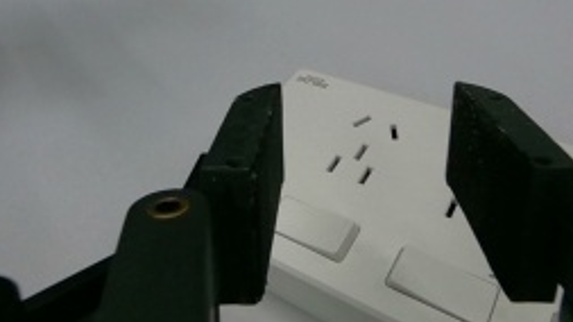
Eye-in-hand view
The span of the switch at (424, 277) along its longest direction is 2.8cm.
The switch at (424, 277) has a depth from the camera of 14.2cm.
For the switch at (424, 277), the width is 1.2cm.
